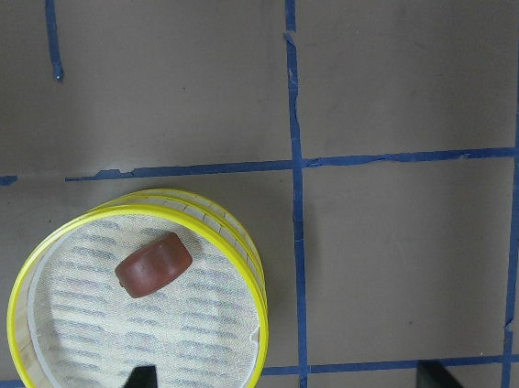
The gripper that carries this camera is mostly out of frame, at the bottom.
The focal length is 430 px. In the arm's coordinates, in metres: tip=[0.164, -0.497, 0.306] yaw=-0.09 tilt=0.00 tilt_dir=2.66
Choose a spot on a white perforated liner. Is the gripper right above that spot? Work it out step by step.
White perforated liner: pixel (193, 328)
Where the gripper would land: (265, 241)
Gap right in the picture ≈ -0.070 m
Gap up in the picture ≈ -0.069 m
Picture right, in the arm's axes = (cos(yaw), sin(yaw)) = (cos(-0.09), sin(-0.09)) = (0.996, -0.090)
Picture up, in the arm's axes = (-sin(yaw), cos(yaw)) = (0.090, 0.996)
Move = gap right · picture right + gap up · picture up = -0.070 · (0.996, -0.090) + (-0.069) · (0.090, 0.996) = (-0.076, -0.062) m
Target = tip + move = (0.164, -0.497) + (-0.076, -0.062) = (0.088, -0.559) m
Distance to move = √((-0.076)² + (-0.062)²) = 0.098 m
Lined up (within 0.02 m)? 0.098 ≥ 0.02, so no
